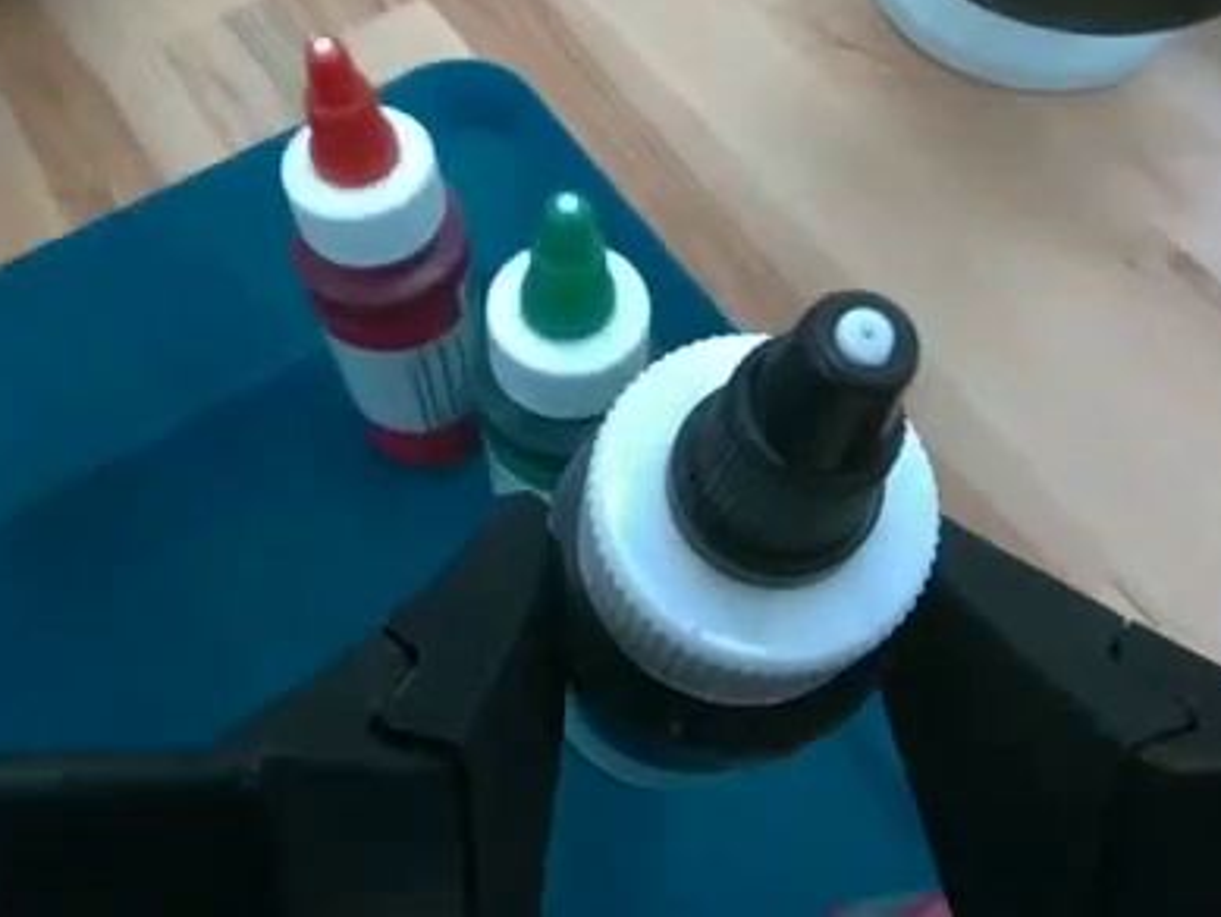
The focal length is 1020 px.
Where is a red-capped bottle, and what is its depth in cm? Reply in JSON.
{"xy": [381, 237], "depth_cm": 17.8}
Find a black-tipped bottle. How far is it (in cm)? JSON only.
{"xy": [745, 510], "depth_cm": 7.5}
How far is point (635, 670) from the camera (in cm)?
8.3
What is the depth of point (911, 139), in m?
0.313
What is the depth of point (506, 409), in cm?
17.3
